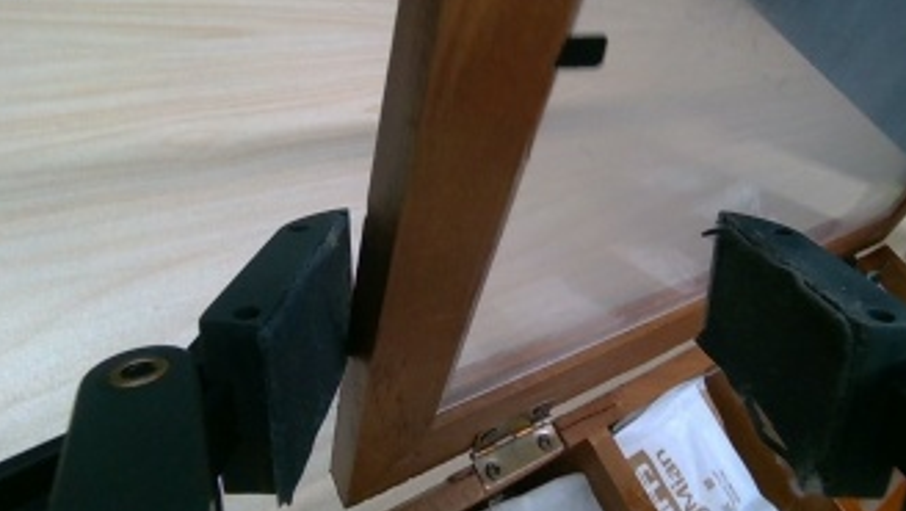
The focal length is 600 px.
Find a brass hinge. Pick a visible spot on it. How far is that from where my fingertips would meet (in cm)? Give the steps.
Where the fingertips would meet: at (534, 263), depth ≈ 11.4 cm
Brass hinge: at (509, 451), depth ≈ 14.2 cm
Ahead = object depth - fingertip depth = 14.2 - 11.4 = 2.8 cm
Right of the fingertips ≈ -0.3 cm
Down from the fingertips ≈ 4.7 cm
Straight-line distance = √(ahead² + right² + down²) = √(2.8² + (-0.3)² + 4.7²) = 5.5 cm
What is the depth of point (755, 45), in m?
0.095
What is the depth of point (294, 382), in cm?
7.3
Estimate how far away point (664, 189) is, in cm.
11.1
